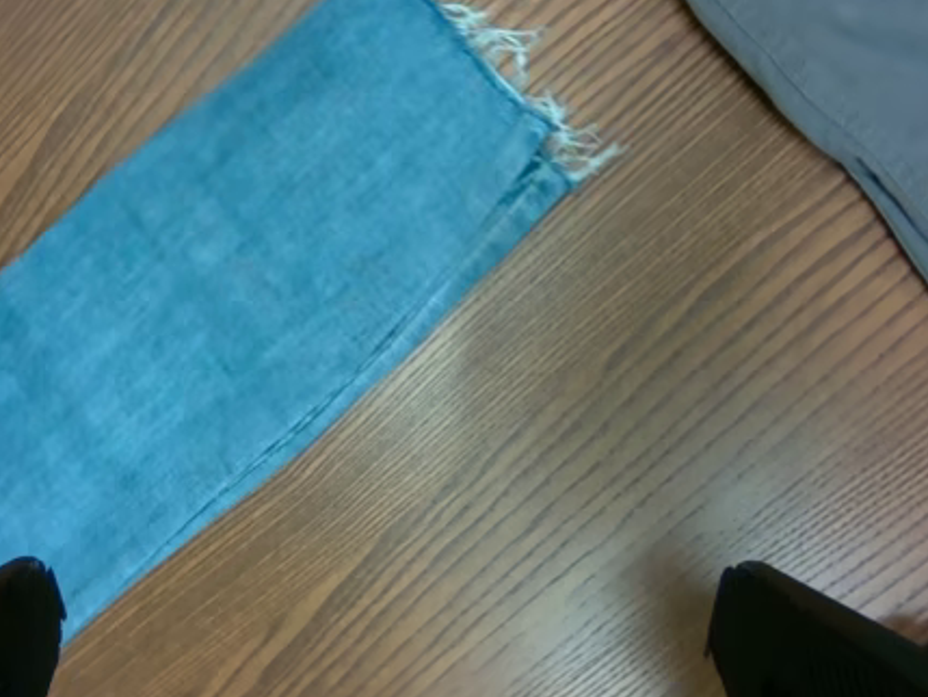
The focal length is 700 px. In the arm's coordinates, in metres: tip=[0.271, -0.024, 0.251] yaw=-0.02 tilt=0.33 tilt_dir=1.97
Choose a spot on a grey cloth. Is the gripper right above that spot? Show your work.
Grey cloth: pixel (913, 50)
Where the gripper would land: (462, 346)
Offset right in the image ~ 0.184 m
Offset up in the image ~ 0.131 m
Image right, in the arm's axes = (cos(yaw), sin(yaw)) = (cos(-0.02), sin(-0.02)) = (1.000, -0.020)
Image up, in the arm's axes = (-sin(yaw), cos(yaw)) = (0.020, 1.000)
Move = offset right * image right + offset up * image up = 0.184 * (1.000, -0.020) + 0.131 * (0.020, 1.000) = (0.187, 0.127) m
Target = tip + move = (0.271, -0.024) + (0.187, 0.127) = (0.458, 0.103) m
Distance to move = sqrt(0.187**2 + 0.127**2) = 0.226 m
Lined up (within 0.02 m)? 0.226 >= 0.02, so no
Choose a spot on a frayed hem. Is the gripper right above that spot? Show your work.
Frayed hem: pixel (580, 152)
Where the gripper would land: (462, 346)
Offset right in the image ~ 0.054 m
Offset up in the image ~ 0.094 m
Image right, in the arm's axes = (cos(yaw), sin(yaw)) = (cos(-0.02), sin(-0.02)) = (1.000, -0.020)
Image up, in the arm's axes = (-sin(yaw), cos(yaw)) = (0.020, 1.000)
Move = offset right * image right + offset up * image up = 0.054 * (1.000, -0.020) + 0.094 * (0.020, 1.000) = (0.056, 0.093) m
Target = tip + move = (0.271, -0.024) + (0.056, 0.093) = (0.327, 0.069) m
Distance to move = sqrt(0.056**2 + 0.093**2) = 0.109 m
Lined up (within 0.02 m)? 0.109 >= 0.02, so no
